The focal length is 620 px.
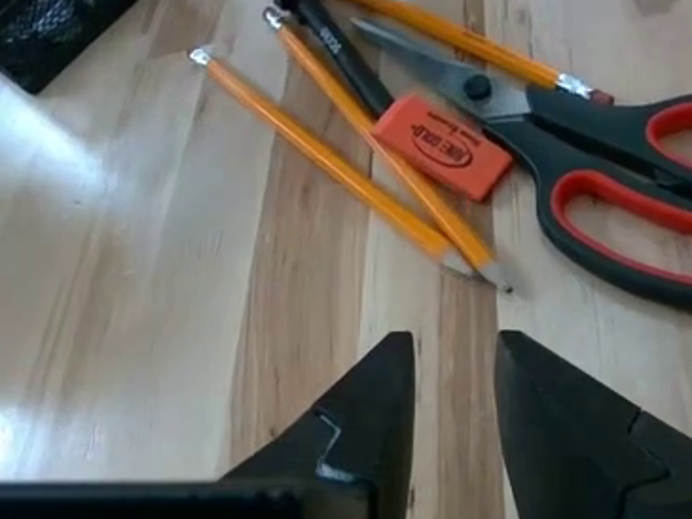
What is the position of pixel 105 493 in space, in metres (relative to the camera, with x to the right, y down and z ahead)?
(-0.014, 0.013, 0.036)

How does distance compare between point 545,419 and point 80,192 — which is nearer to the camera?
point 545,419

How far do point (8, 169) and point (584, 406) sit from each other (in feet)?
1.042

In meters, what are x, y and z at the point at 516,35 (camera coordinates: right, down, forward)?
(0.068, -0.089, 0.236)

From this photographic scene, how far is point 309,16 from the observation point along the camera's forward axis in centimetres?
27.2

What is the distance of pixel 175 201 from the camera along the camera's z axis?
26.1cm

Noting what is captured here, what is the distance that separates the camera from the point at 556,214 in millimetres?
183

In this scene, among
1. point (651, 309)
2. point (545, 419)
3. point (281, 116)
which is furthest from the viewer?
point (281, 116)

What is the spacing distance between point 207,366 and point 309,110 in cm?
11.2

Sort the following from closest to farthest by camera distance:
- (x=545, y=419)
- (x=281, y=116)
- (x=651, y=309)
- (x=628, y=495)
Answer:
1. (x=628, y=495)
2. (x=545, y=419)
3. (x=651, y=309)
4. (x=281, y=116)

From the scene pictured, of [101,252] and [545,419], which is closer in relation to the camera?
[545,419]

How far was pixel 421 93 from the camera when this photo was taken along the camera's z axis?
9.42 inches

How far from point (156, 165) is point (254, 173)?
5.2cm

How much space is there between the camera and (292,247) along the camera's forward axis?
0.740ft

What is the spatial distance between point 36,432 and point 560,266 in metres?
0.189

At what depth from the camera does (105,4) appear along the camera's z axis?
34.5 centimetres

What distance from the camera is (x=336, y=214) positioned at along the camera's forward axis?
0.226 metres

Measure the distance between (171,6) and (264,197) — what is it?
15.9 centimetres

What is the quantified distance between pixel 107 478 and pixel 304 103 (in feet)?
0.522

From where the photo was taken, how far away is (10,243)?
28.8 centimetres

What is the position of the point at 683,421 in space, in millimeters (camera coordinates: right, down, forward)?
(87, 42, 149)

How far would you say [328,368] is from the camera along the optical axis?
196 mm

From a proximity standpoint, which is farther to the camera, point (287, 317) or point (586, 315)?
point (287, 317)
